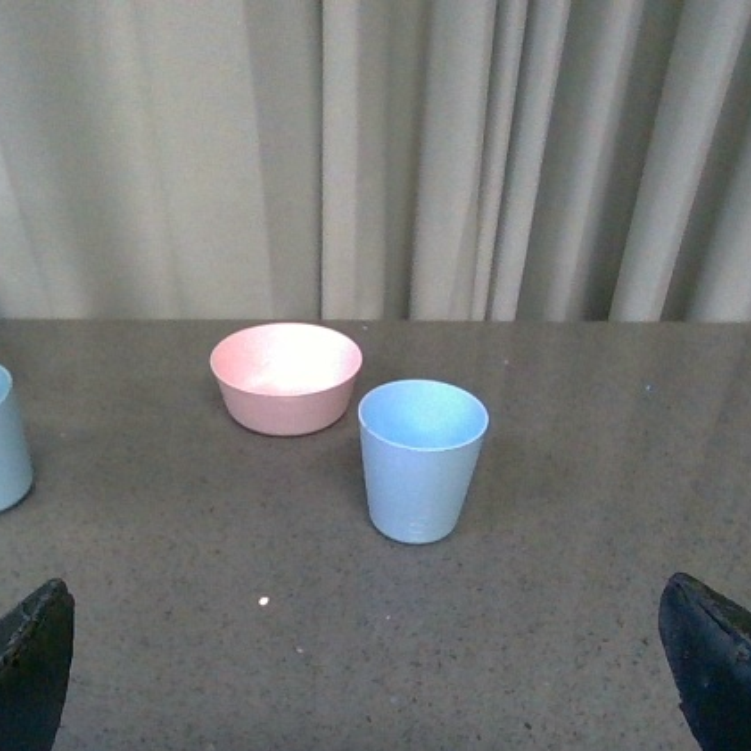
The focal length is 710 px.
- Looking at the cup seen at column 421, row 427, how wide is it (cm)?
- 6.6 cm.
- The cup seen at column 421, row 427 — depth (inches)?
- 18.2 in.
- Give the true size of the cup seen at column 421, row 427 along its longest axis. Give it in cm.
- 10.3 cm.
